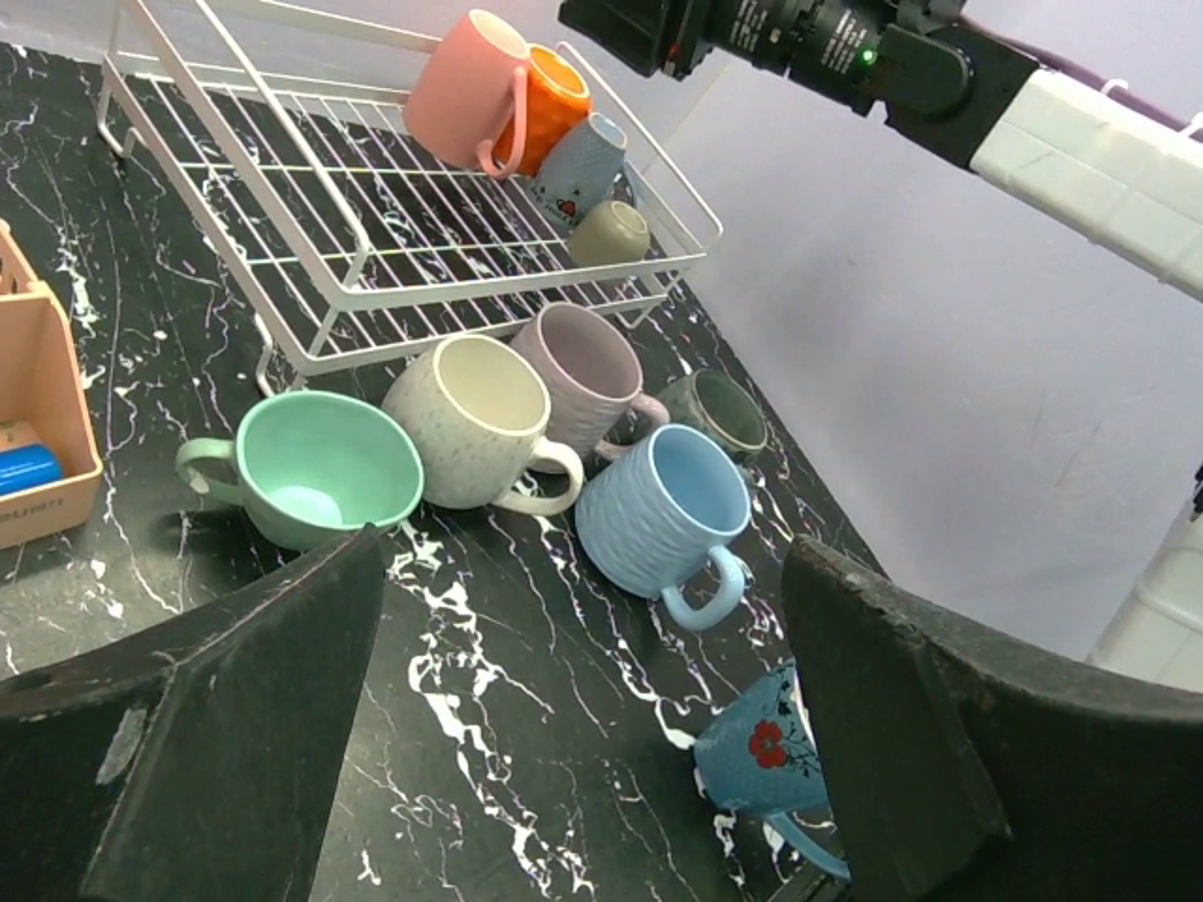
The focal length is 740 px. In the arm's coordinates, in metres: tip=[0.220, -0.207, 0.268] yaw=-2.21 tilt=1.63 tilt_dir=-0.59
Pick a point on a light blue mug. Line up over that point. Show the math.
Light blue mug: at (666, 512)
Where the gripper would land: (227, 859)
Error right in the image ≈ 0.178 m
Error up in the image ≈ 0.216 m
Image right, in the arm's axes = (cos(yaw), sin(yaw)) = (cos(-2.21), sin(-2.21)) = (-0.597, -0.803)
Image up, in the arm's axes = (-sin(yaw), cos(yaw)) = (0.803, -0.597)
Move = error right * image right + error up * image up = 0.178 * (-0.597, -0.803) + 0.216 * (0.803, -0.597) = (0.067, -0.272) m
New position = tip + move = (0.220, -0.207) + (0.067, -0.272) = (0.287, -0.479) m
Length of the move = sqrt(0.067^2 + (-0.272)^2) = 0.280 m
Lined up before the move (within 0.02 m)? 0.280 >= 0.02, so no
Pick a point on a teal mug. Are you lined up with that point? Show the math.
Teal mug: at (324, 465)
Where the gripper would land: (227, 859)
Error right in the image ≈ -0.021 m (as if seen from straight overhead; perspective puts the point's pixel right of the landing spot)
Error up in the image ≈ 0.194 m
Image right, in the arm's axes = (cos(yaw), sin(yaw)) = (cos(-2.21), sin(-2.21)) = (-0.597, -0.803)
Image up, in the arm's axes = (-sin(yaw), cos(yaw)) = (0.803, -0.597)
Move = error right * image right + error up * image up = -0.021 * (-0.597, -0.803) + 0.194 * (0.803, -0.597) = (0.168, -0.099) m
New position = tip + move = (0.220, -0.207) + (0.168, -0.099) = (0.388, -0.306) m
Length of the move = sqrt(0.168^2 + (-0.099)^2) = 0.195 m
Lined up (within 0.02 m)? 0.195 >= 0.02, so no
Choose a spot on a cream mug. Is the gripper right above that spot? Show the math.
Cream mug: at (461, 440)
Where the gripper would land: (227, 859)
Error right in the image ≈ 0.037 m
Error up in the image ≈ 0.203 m
Image right, in the arm's axes = (cos(yaw), sin(yaw)) = (cos(-2.21), sin(-2.21)) = (-0.597, -0.803)
Image up, in the arm's axes = (-sin(yaw), cos(yaw)) = (0.803, -0.597)
Move = error right * image right + error up * image up = 0.037 * (-0.597, -0.803) + 0.203 * (0.803, -0.597) = (0.141, -0.151) m
New position = tip + move = (0.220, -0.207) + (0.141, -0.151) = (0.361, -0.358) m
Length of the move = sqrt(0.141^2 + (-0.151)^2) = 0.207 m
Lined up (within 0.02 m)? 0.207 >= 0.02, so no
